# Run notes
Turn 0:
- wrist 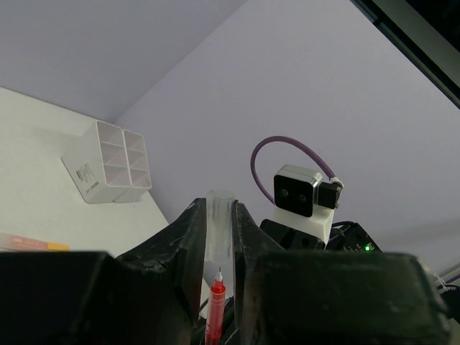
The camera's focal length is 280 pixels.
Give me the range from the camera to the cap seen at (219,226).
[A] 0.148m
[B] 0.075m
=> [A] 0.148m
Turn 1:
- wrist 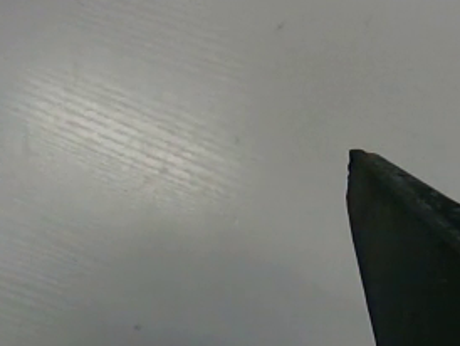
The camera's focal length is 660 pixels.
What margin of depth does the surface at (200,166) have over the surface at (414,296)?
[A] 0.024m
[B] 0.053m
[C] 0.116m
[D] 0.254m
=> [D] 0.254m
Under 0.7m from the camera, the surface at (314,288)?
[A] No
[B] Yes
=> [B] Yes
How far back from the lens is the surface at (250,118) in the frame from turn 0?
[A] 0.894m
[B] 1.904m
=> [A] 0.894m
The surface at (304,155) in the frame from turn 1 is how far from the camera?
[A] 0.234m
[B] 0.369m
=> [B] 0.369m
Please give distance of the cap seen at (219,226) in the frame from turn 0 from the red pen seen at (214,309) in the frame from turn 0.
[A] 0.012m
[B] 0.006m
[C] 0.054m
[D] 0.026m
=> [C] 0.054m
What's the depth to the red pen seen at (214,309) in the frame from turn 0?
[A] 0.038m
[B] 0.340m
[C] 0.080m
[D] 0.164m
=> [D] 0.164m
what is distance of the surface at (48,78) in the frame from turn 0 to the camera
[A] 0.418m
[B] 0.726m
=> [B] 0.726m
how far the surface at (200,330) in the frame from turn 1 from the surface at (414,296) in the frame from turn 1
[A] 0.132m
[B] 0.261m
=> [B] 0.261m
